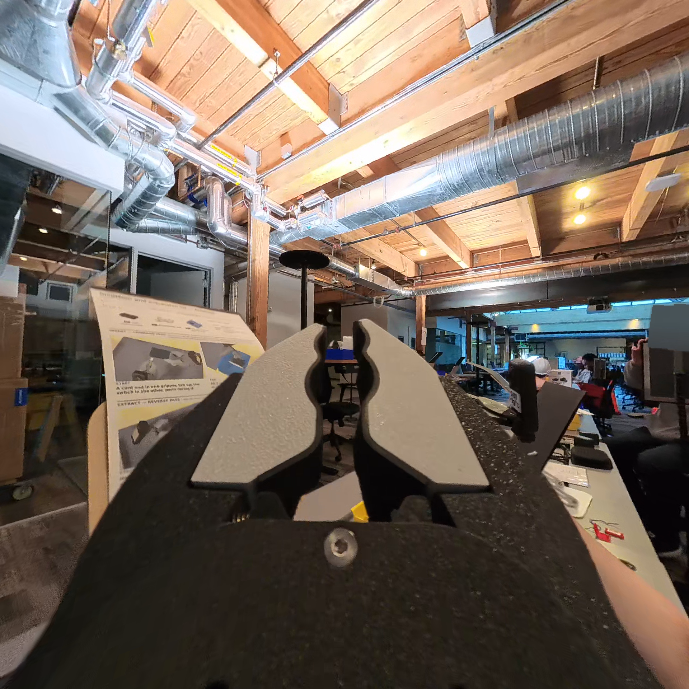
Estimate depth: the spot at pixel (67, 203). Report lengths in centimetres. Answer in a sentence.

The distance from the camera to the spot at pixel (67, 203) is 299.1 cm.

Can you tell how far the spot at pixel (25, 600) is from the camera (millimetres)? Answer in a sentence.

The spot at pixel (25, 600) has a depth from the camera of 1302 mm.

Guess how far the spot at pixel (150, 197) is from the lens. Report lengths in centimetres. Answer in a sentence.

The spot at pixel (150, 197) appears at a camera distance of 259.8 cm.

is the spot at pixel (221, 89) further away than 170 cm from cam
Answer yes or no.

yes

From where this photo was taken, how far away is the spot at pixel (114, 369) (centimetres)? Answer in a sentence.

The range from the camera to the spot at pixel (114, 369) is 40.9 cm.

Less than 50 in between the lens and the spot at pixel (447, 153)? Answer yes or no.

no

